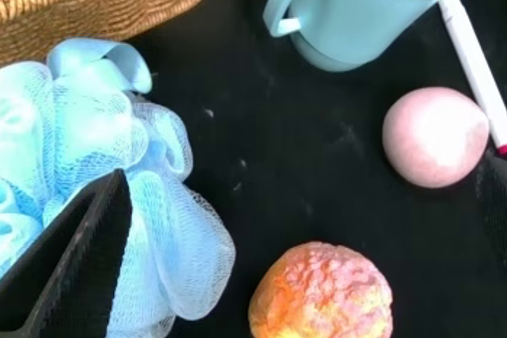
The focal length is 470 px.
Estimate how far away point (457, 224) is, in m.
0.324
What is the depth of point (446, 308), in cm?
30.1
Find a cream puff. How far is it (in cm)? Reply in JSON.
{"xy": [320, 316], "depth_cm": 22.3}
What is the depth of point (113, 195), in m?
0.112
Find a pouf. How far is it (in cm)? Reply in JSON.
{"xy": [13, 211], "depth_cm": 14.8}
